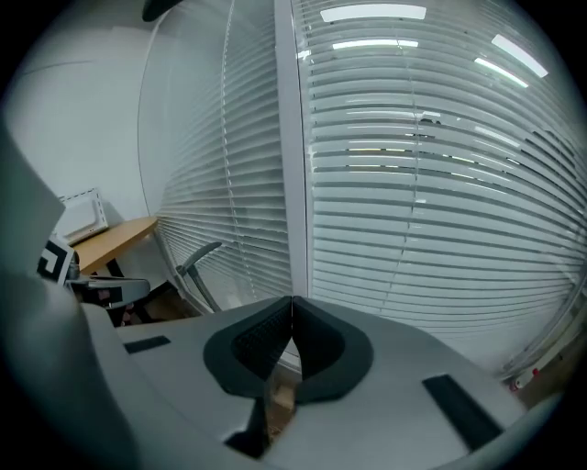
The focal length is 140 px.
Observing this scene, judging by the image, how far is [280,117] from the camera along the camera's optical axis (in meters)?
0.18

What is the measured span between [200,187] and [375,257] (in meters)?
0.43

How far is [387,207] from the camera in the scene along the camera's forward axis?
0.17m

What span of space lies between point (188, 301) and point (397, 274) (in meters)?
1.26

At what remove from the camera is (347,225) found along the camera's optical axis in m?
0.20

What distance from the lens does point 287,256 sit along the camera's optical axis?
10.60 inches

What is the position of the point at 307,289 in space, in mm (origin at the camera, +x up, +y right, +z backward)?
(-117, 25, -269)

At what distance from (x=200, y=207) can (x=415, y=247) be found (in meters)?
0.50

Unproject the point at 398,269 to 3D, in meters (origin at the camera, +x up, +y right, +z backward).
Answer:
(-0.059, 0.163, -0.186)

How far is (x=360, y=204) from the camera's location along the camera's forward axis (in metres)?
0.18

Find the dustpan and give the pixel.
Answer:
(198, 259)

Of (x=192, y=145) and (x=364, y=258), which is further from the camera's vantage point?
(x=192, y=145)

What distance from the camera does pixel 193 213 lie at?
1.270 feet

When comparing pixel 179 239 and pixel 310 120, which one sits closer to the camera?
pixel 310 120

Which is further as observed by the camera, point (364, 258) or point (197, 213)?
point (197, 213)

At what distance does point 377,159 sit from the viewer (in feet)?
0.50

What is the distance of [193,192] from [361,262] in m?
0.47

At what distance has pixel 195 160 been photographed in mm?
300
